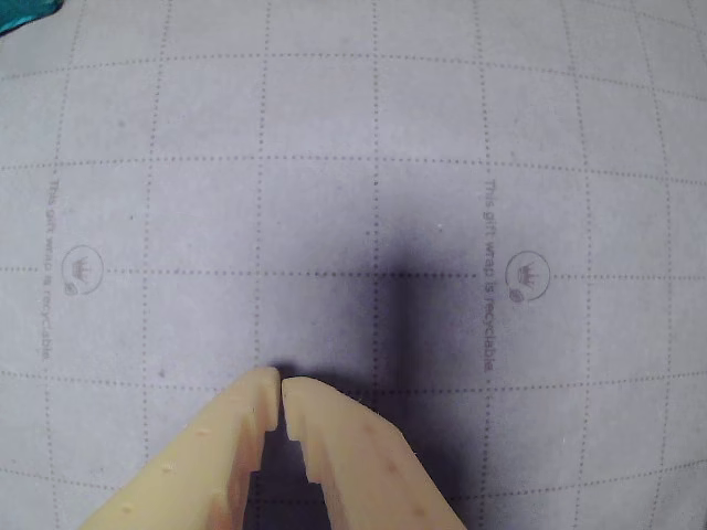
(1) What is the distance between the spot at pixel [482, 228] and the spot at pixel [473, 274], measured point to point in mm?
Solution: 5 mm
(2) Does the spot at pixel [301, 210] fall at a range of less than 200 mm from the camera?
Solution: yes
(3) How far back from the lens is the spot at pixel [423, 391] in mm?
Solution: 107 mm
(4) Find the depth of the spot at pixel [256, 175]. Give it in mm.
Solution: 106 mm
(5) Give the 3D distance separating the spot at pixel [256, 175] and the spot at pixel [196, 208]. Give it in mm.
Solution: 8 mm
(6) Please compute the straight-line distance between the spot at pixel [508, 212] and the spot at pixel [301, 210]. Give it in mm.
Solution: 23 mm
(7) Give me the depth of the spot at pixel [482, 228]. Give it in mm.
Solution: 108 mm
